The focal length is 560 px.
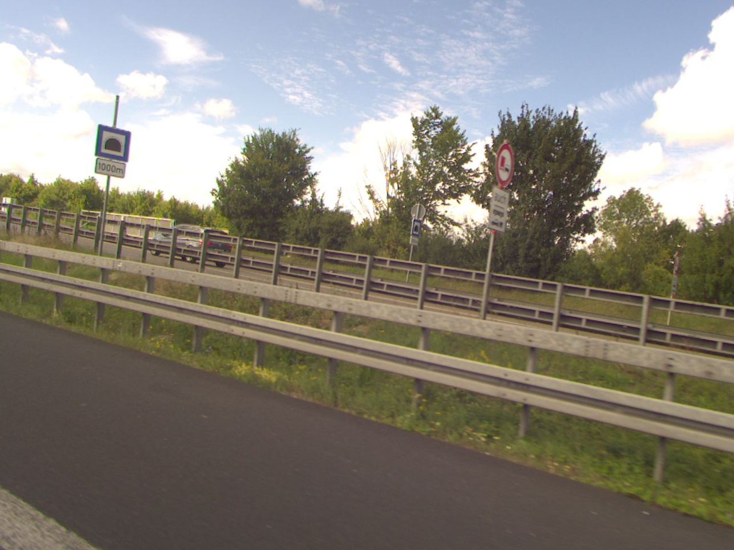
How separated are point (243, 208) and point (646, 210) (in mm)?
38833

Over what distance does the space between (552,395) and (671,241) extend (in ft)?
166

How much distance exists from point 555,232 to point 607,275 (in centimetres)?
414

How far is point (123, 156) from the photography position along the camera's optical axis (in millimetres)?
16183

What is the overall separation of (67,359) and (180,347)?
1881mm

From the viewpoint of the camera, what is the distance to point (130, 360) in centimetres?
748

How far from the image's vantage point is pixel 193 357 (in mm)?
8324

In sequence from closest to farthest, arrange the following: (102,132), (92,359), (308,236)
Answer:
(92,359) < (102,132) < (308,236)

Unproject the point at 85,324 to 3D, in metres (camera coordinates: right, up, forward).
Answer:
(-5.45, -0.93, 11.40)

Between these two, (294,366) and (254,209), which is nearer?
(294,366)

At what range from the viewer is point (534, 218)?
27.1 meters

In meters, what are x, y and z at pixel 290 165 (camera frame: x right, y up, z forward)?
(-4.95, 6.97, 37.60)

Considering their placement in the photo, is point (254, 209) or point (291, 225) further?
point (254, 209)

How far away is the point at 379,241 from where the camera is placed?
1273 inches

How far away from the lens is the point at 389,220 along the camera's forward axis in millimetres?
31898

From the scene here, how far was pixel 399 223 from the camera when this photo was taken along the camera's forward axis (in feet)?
102

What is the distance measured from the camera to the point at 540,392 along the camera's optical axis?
5444 mm

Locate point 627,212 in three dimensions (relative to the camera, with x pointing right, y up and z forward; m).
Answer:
(24.75, 5.73, 51.44)

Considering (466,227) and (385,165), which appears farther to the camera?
(385,165)

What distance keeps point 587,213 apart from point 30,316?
22438mm

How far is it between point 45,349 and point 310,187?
28618 mm

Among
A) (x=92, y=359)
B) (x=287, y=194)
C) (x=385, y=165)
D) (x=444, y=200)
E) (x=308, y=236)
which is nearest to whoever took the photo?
(x=92, y=359)

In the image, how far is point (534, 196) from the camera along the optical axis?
25.1 metres
